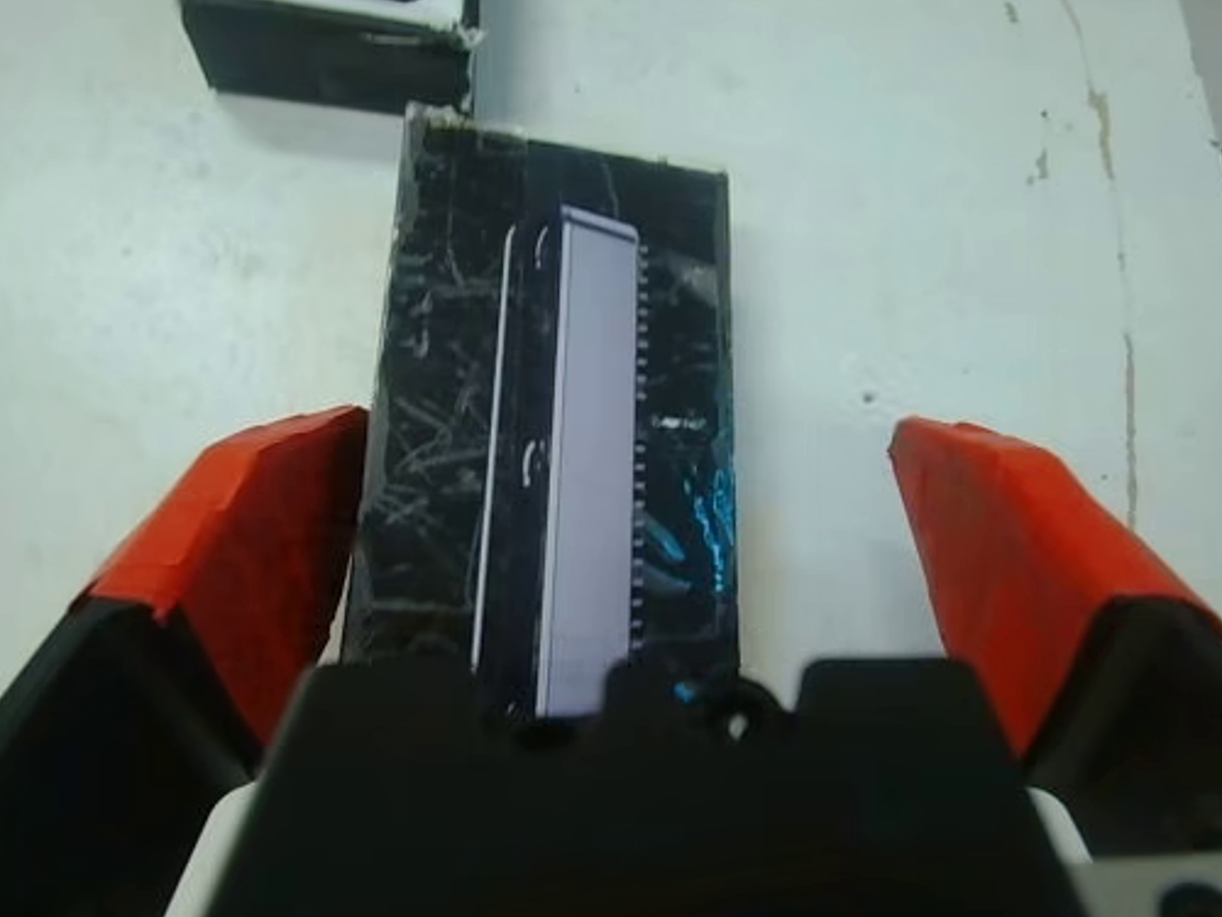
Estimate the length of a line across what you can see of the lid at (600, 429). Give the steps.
Actual size ~ 5.3 cm
Opposite edges: (374, 402), (731, 445)
Size in the image = sqrt((731 - 374)**2 + (445 - 402)**2) = 360 px
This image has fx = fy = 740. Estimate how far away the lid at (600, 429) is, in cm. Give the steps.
Depth = focal length * actual size / size in the image = 740 * 5.3 / 360 = 10.9 cm
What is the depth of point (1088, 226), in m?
0.186
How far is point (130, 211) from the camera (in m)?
0.131
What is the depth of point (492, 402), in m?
0.108
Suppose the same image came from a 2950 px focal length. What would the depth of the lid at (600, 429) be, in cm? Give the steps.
Depth = focal length * actual size / size in the image = 2950 * 5.3 / 360 = 43.4 cm
